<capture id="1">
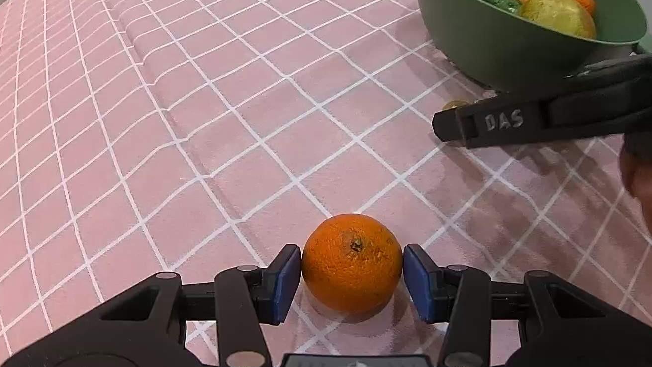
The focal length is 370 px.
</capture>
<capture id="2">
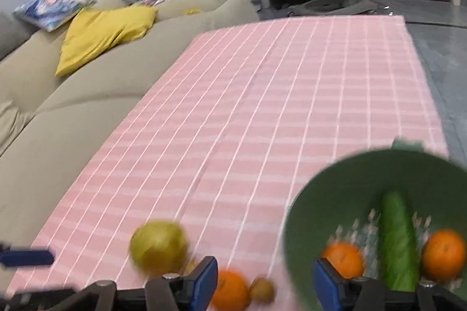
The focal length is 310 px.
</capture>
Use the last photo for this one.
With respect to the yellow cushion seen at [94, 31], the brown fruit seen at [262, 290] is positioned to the right in the frame.
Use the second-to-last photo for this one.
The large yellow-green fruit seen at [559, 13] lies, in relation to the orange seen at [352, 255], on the right side of it in the image.
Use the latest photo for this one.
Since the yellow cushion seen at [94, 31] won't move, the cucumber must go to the left in the image to meet it.
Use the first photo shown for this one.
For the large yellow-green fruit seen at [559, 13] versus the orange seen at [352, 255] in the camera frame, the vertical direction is up.
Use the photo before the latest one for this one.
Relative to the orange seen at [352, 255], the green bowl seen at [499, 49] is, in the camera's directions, 4 inches right, 4 inches up and 3 inches forward.
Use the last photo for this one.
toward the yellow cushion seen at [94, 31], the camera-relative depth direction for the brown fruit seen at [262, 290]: farther
